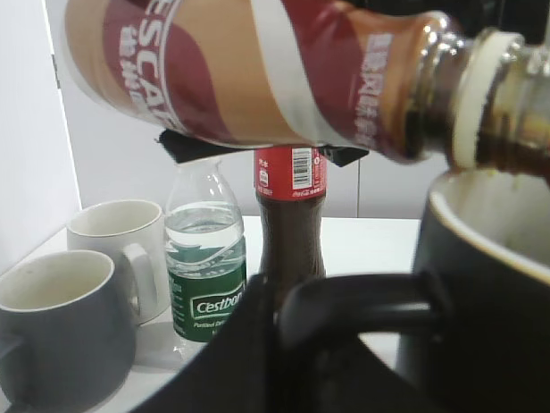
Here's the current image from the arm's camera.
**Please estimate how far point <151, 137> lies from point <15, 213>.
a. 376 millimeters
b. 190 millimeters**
b. 190 millimeters

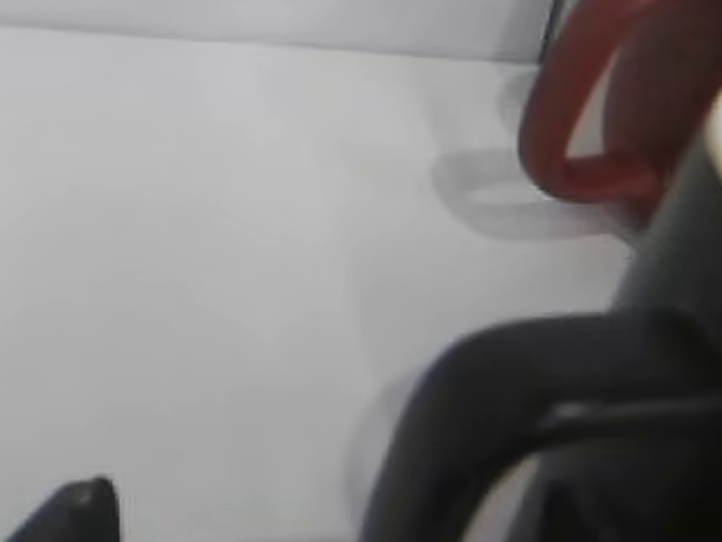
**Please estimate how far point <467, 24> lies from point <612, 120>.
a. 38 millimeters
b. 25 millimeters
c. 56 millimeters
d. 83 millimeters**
d. 83 millimeters

